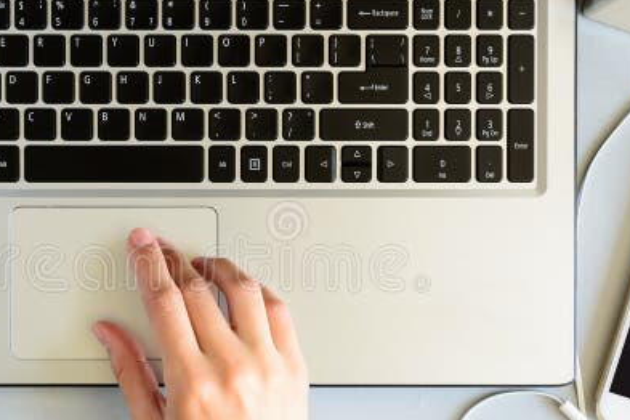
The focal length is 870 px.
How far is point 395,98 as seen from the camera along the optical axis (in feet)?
2.21

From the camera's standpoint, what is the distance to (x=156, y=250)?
0.64 metres

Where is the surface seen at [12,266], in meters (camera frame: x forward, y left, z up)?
(0.64, 0.23, -0.04)

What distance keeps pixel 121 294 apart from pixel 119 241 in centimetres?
4

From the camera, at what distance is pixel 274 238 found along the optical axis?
2.17 ft

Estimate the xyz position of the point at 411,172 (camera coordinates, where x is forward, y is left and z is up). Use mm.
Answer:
(673, -70, 28)

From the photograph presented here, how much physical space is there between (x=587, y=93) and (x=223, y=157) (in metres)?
0.31

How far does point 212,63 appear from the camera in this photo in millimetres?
658

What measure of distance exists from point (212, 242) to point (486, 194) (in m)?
0.21

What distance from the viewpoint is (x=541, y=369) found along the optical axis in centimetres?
70

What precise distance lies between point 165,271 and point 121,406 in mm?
131

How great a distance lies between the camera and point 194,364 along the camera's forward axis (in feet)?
2.06

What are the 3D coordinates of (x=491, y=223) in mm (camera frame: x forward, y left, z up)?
(683, -130, -11)

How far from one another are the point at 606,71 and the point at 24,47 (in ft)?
1.54

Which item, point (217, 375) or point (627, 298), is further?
point (627, 298)

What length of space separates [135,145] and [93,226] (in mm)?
69

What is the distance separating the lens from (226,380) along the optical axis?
2.06 ft

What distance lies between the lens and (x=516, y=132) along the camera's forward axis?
27.0 inches

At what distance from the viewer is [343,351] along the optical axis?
2.21 feet
